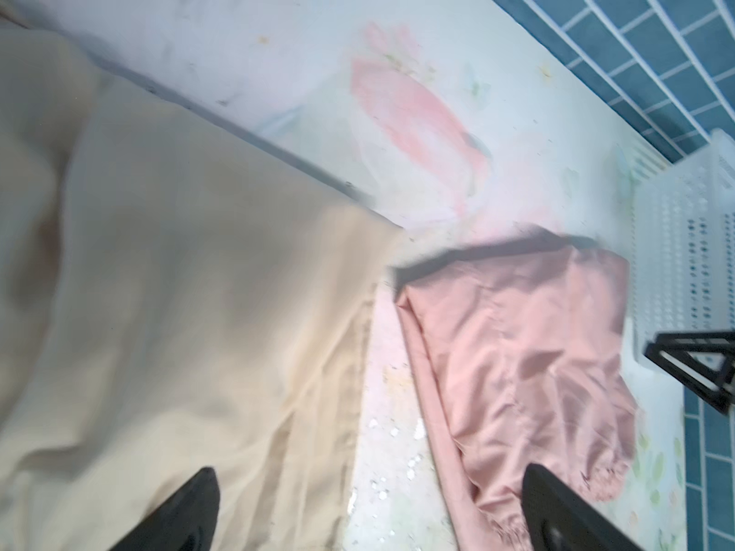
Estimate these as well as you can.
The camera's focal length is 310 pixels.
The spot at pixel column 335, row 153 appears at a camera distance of 26.4 cm.
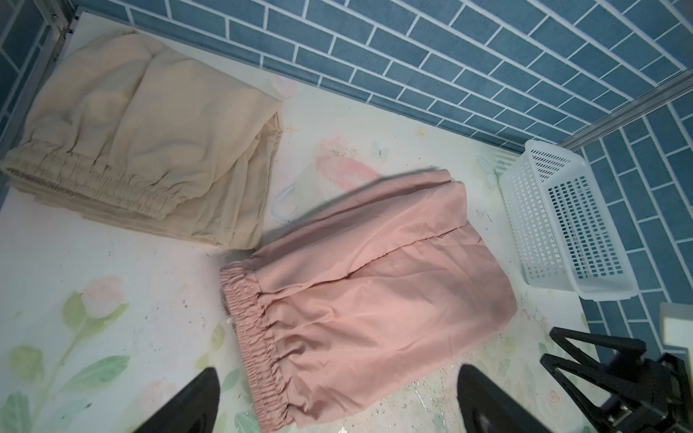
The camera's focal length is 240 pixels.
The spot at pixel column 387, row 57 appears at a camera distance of 48.5 cm.
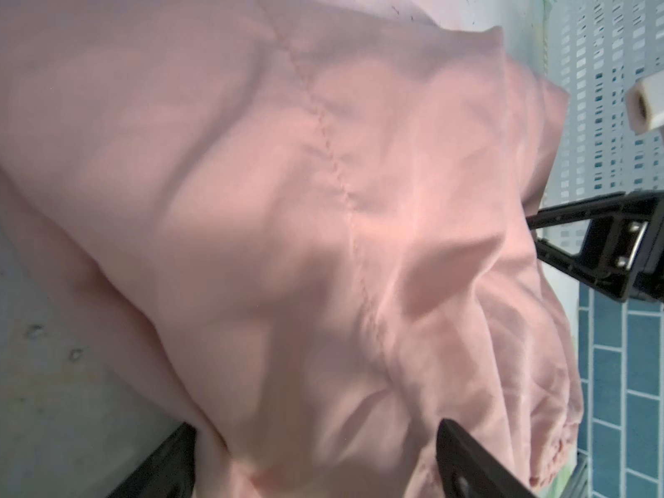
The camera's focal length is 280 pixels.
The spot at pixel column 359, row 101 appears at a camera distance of 9.0 cm.
